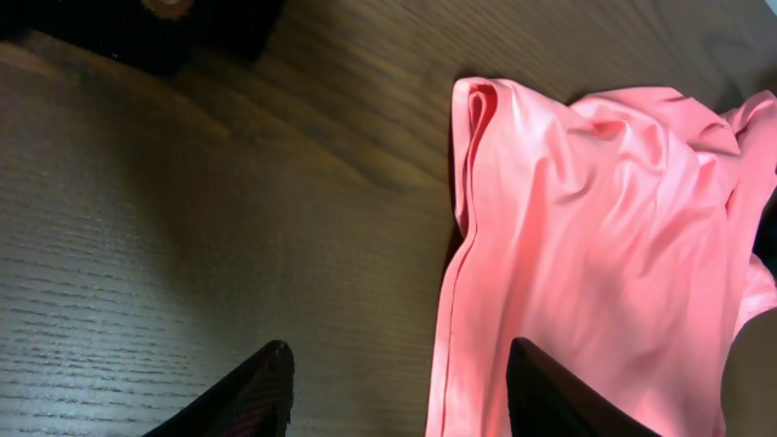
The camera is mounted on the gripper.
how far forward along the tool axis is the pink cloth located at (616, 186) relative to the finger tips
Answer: That'd be 0.210 m.
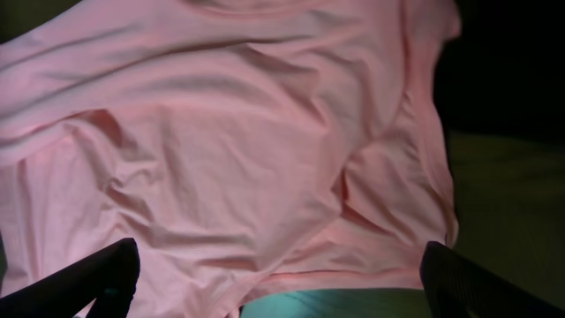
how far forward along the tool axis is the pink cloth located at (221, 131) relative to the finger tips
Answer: That'd be 0.226 m.
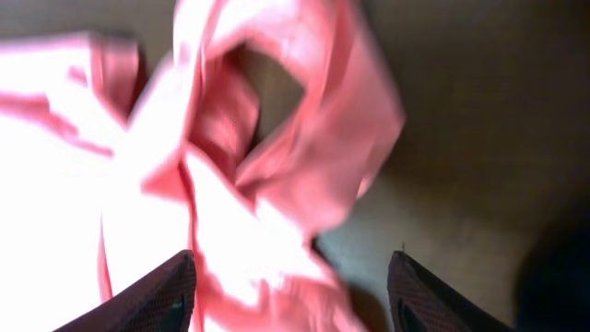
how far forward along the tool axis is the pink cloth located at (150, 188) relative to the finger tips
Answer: That'd be 0.067 m.
